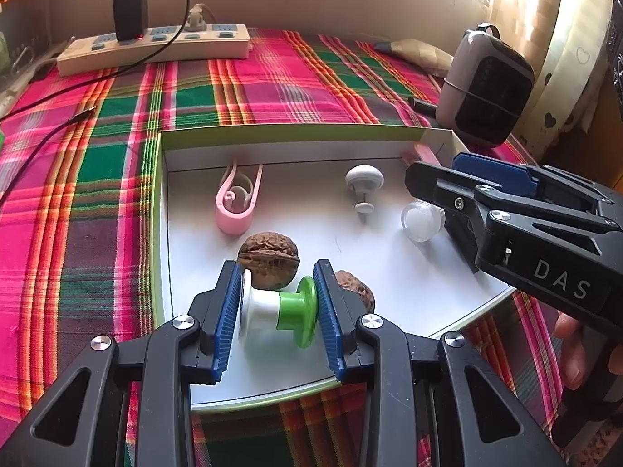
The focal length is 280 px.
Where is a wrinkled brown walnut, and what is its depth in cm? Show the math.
Pixel: (269, 256)
Endpoints: (254, 234), (286, 285)
Size in pixels = √((286 − 254)² + (285 − 234)²) = 60 px
Real size ≈ 2.9 cm
Distance from the camera = focal length × real size / size in pixels = 280 × 2.9 / 60 = 13.5 cm
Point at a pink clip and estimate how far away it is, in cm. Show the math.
Pixel: (233, 223)
Endpoints: (217, 193), (255, 201)
Size in pixels = √((255 − 217)² + (201 − 193)²) = 39 px
Real size ≈ 2.2 cm
Distance from the camera = focal length × real size / size in pixels = 280 × 2.2 / 39 = 15.8 cm
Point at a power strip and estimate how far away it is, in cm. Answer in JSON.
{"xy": [221, 41], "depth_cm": 29.1}
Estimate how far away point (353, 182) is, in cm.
17.9
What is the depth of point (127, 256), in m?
0.139
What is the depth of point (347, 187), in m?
0.194
